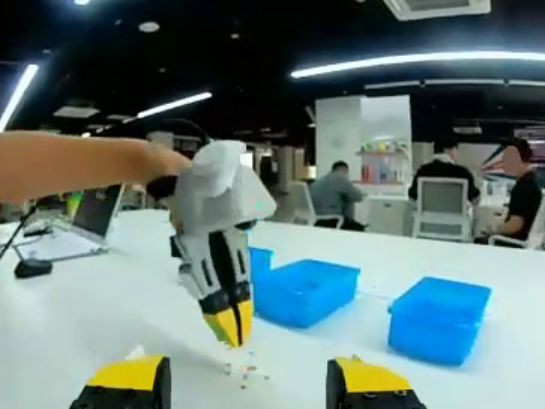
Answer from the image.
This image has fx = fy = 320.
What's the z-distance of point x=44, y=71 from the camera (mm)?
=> 3293
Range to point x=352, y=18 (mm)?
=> 2693
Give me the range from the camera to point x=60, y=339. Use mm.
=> 346
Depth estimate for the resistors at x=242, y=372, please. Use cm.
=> 33.1
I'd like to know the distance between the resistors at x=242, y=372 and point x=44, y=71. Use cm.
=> 475.5
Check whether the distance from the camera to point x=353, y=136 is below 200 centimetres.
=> no
